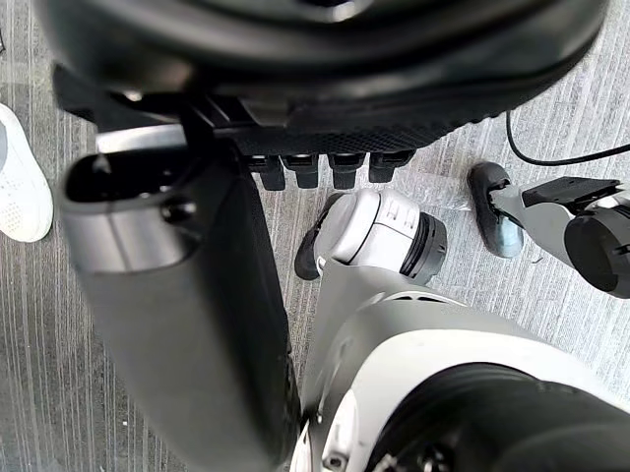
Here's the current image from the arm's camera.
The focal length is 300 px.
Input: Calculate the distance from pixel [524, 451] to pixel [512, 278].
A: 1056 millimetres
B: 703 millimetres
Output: B
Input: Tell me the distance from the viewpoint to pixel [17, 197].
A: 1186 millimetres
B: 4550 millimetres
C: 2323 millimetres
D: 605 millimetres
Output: D
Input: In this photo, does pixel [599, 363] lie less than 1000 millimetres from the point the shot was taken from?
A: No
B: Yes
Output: B
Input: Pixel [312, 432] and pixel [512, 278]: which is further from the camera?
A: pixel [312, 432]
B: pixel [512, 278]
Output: B
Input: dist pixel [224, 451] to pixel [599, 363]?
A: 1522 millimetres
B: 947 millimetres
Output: B
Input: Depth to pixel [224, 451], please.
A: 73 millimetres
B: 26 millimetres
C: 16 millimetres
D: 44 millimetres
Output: A
